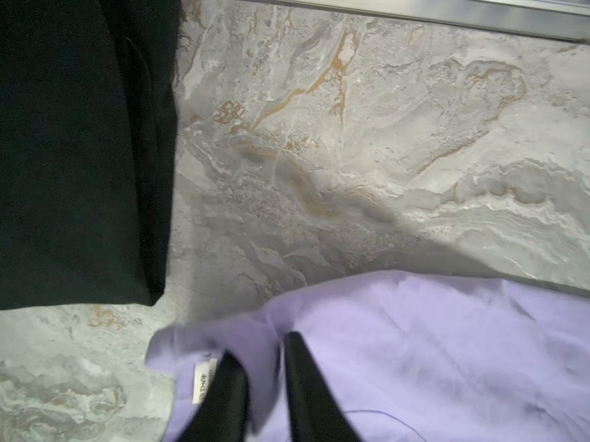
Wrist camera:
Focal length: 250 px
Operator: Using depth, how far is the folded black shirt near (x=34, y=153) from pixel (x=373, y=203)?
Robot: about 244 millimetres
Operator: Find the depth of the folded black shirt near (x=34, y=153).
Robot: about 141 millimetres
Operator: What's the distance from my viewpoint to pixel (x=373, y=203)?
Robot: about 210 millimetres
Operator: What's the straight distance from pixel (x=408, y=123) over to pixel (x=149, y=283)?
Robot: about 233 millimetres
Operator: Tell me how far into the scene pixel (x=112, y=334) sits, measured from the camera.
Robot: about 185 millimetres
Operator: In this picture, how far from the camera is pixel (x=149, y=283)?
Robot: about 170 millimetres
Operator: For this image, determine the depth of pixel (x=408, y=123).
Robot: about 211 millimetres
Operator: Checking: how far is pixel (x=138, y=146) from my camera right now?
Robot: about 161 millimetres
